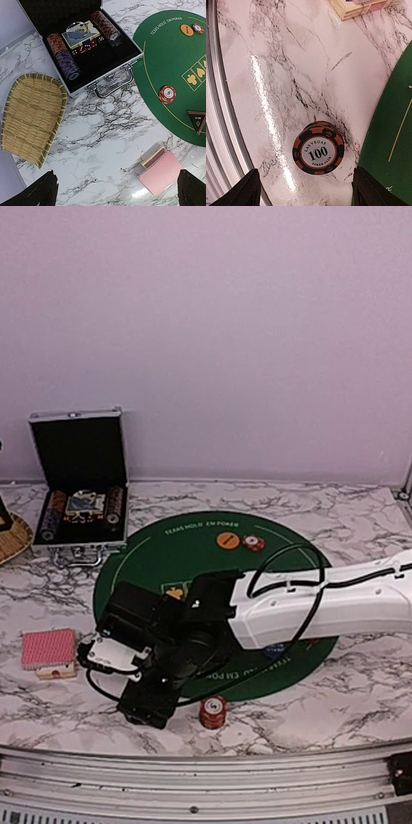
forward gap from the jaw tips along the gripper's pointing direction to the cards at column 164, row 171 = 132 millimeters
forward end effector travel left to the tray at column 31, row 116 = 217 millimeters
